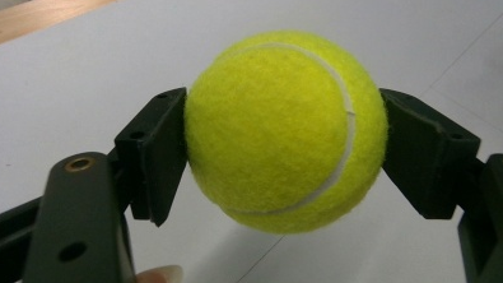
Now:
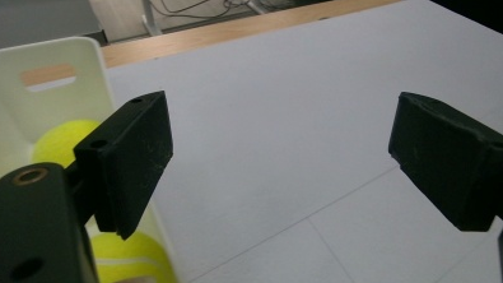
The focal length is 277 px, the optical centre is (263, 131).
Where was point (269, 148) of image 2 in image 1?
hidden
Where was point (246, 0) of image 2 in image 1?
out of view
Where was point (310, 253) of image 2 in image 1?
out of view
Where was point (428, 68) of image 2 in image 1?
[344, 27]
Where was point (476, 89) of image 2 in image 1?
[409, 51]
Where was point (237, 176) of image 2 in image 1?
out of view
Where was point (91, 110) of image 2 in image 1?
out of view
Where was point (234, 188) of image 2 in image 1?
out of view
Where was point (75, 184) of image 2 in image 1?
on the gripper
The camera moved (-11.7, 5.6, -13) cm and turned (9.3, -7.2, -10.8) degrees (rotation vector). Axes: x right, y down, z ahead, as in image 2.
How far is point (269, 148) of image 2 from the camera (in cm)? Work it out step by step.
In image 1: hidden, so can't triangulate
Depth ≈ 29.6 cm
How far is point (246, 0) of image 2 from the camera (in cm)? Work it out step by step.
In image 1: out of view, so can't triangulate
Depth ≈ 220.1 cm
